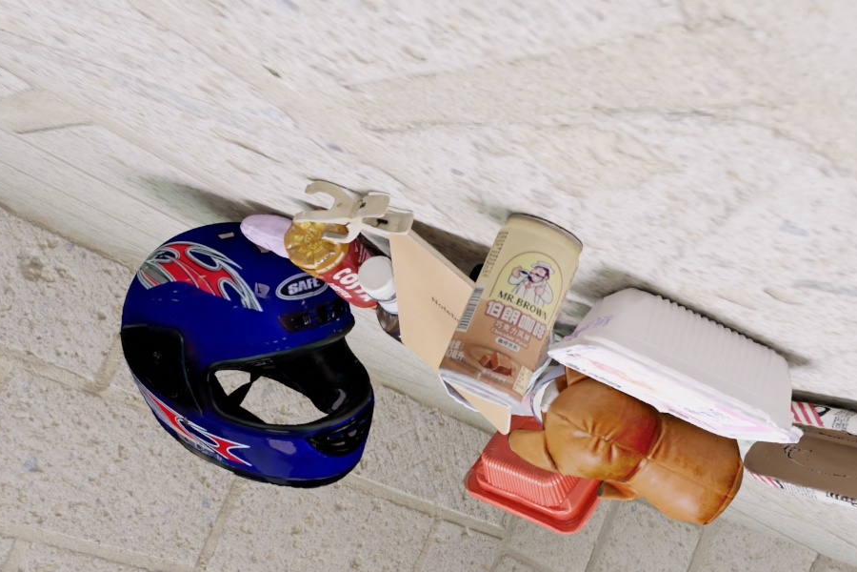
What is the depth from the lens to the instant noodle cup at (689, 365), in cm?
65.5
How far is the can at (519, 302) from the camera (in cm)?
57.1
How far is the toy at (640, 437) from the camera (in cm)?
77.1
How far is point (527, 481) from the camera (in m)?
1.085
